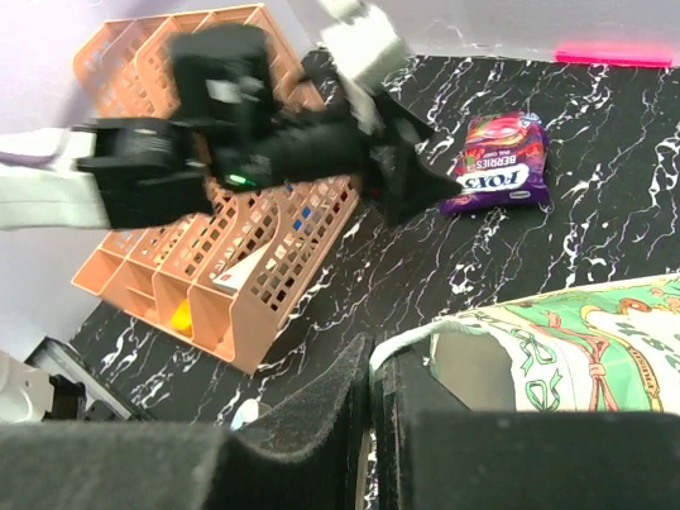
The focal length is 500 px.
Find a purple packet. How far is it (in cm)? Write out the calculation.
Pixel: (498, 171)
Edges: (456, 165), (545, 156)
Span in pixels = sqrt((545 - 456)^2 + (165 - 156)^2) = 89 px
Physical span: about 11.3 cm
Distance from the camera = focal length * physical span / span in pixels = 500 * 11.3 / 89 = 63.5 cm
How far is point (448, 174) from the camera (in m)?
0.67
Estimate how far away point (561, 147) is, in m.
0.62
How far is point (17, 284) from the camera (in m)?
0.75
